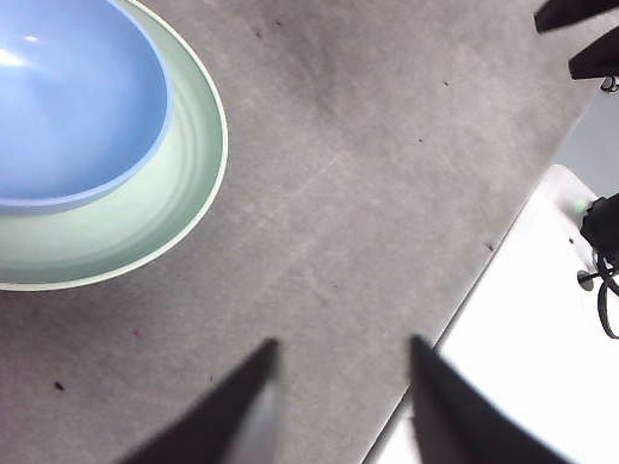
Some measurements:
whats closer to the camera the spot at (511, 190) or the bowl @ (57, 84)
The bowl @ (57, 84)
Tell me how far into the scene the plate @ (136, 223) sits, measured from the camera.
30.7 cm
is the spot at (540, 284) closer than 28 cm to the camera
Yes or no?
No
